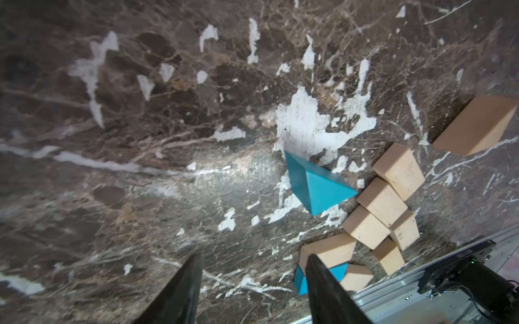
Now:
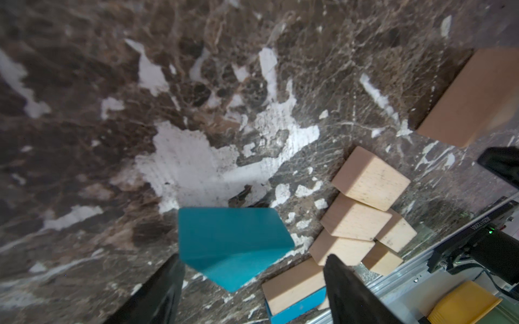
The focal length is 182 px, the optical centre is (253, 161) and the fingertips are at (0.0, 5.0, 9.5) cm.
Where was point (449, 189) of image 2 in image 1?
[445, 207]
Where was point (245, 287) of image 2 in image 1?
[289, 244]
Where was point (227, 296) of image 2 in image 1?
[276, 248]
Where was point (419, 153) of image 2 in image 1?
[430, 164]
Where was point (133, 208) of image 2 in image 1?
[261, 140]
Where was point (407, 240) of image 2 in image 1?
[412, 240]
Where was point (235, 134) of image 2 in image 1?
[332, 107]
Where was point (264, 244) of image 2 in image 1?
[341, 183]
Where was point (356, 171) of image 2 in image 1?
[394, 158]
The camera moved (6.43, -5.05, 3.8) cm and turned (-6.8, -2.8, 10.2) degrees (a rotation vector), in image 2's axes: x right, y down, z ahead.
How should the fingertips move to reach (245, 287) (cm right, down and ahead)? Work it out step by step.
Same point in image 1: (289, 244)
Lens distortion: small
Without the rotation = (289, 244) rotated by (6.8, 2.8, -10.2) degrees = (308, 212)
Disparity in y = 212 - 287 = -75 px
Pixels from centre = 212 - 161 = 51 px
Depth = (focal length * move down - pixels from centre * move ahead) / disparity = (182 * (-5.05) - 51 * 3.8) / (-75) = (-919.1 - 193.8) / (-75) = -1112.9 / (-75) = 14.8 cm
Right of the camera ~ -0.7 cm
Down from the camera ~ 9.6 cm
Offset = (right, down, depth) - fingertips = (-0.7, 9.6, 14.8) - (0.0, 5.0, 9.5) = (-0.7, 4.6, 5.3) cm
Between the fingers? no
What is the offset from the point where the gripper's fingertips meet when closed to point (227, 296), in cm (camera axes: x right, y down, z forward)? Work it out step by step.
Same point in image 1: (276, 248)
Lens distortion: small
Without the rotation = (276, 248) rotated by (6.8, 2.8, -10.2) degrees = (296, 218)
Disparity in y = 218 - 296 = -78 px
Pixels from centre = 218 - 161 = 57 px
Depth = (focal length * move down - pixels from centre * move ahead) / disparity = (182 * (-5.05) - 57 * 3.8) / (-78) = (-919.1 - 216.6) / (-78) = -1135.7 / (-78) = 14.6 cm
Right of the camera ~ -2.1 cm
Down from the camera ~ 10.1 cm
Offset = (right, down, depth) - fingertips = (-2.1, 10.1, 14.6) - (0.0, 5.0, 9.5) = (-2.1, 5.1, 5.1) cm
Between the fingers? no
